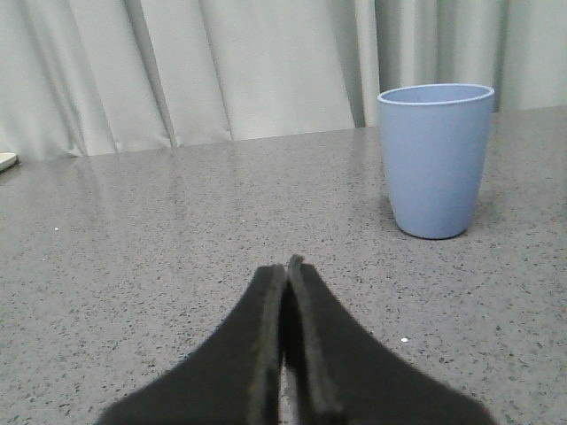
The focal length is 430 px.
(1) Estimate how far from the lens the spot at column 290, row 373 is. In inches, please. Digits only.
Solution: 4.1
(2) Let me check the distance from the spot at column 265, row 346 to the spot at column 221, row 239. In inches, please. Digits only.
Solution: 11.6
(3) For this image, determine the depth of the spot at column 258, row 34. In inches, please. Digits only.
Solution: 24.9
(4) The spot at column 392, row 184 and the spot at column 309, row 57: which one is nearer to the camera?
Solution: spot at column 392, row 184
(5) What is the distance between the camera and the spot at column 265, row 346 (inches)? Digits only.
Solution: 3.0
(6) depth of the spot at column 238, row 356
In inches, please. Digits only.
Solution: 2.9
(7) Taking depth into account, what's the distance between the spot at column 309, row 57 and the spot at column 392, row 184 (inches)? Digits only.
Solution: 14.5
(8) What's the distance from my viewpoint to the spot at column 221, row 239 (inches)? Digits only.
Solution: 14.4
